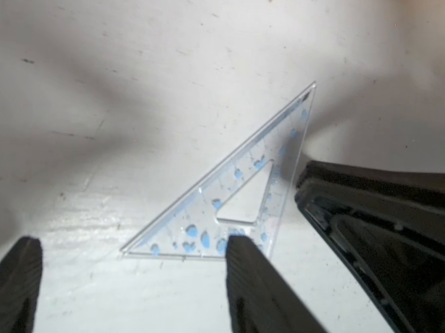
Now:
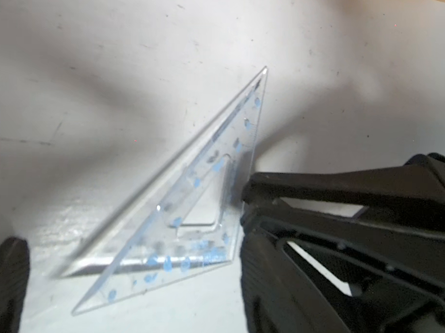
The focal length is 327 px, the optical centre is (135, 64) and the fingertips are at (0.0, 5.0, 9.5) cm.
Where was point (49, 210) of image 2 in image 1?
[90, 197]
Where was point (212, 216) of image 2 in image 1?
[253, 215]
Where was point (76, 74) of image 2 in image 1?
[118, 77]
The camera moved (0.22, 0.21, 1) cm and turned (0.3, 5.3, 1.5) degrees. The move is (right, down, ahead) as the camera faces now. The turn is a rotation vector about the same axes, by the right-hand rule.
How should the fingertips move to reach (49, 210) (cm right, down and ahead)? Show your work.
Match in image 1: (90, 197)
Lens distortion: small
With the camera's turn undone = (90, 197) rotated by (-0.3, -5.3, -1.5) degrees = (62, 203)
Disparity in x = 62 - 49 = 13 px
Pixels from centre = 62 - 135 = -73 px
Depth = (focal length * move right - pixels from centre * move ahead) / disparity = (327 * 0.22 - (-73) * 1) / 13 = (71.94 - (-73)) / 13 = 144.94 / 13 = 11.1 cm
Right of the camera ≈ -3.0 cm
Down from the camera ≈ 4.7 cm
From the fingertips = (right, down, depth) - fingertips = (-3.0, 4.7, 11.1) - (0.0, 5.0, 9.5) = (-3.0, -0.3, 1.6) cm
Between the fingers? no
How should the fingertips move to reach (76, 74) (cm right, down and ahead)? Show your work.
Match in image 1: (118, 77)
Lens distortion: small
With the camera's turn undone = (118, 77) rotated by (-0.3, -5.3, -1.5) degrees = (88, 80)
Disparity in x = 88 - 76 = 12 px
Pixels from centre = 88 - 135 = -47 px
Depth = (focal length * move right - pixels from centre * move ahead) / disparity = (327 * 0.22 - (-47) * 1) / 12 = (71.94 - (-47)) / 12 = 118.94 / 12 = 9.9 cm
Right of the camera = (x - centre x) * depth / focal length = (76 - 135) * 9.9 / 327 = -1.8 cm
Down from the camera = (y - centre y) * depth / focal length = (74 - 64) * 9.9 / 327 = 0.3 cm
From the fingertips = (right, down, depth) - fingertips = (-1.8, 0.3, 9.9) - (0.0, 5.0, 9.5) = (-1.8, -4.7, 0.4) cm
Between the fingers? no
